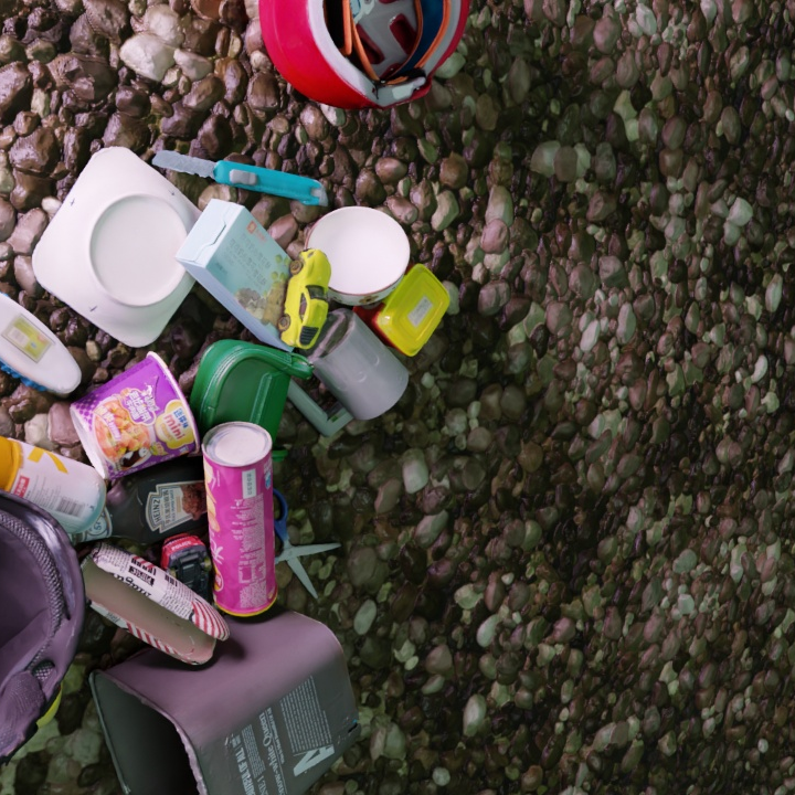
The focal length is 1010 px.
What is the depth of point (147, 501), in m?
1.02
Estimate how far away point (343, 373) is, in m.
1.10
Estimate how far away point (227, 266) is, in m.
1.02
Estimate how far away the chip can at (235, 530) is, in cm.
104.6
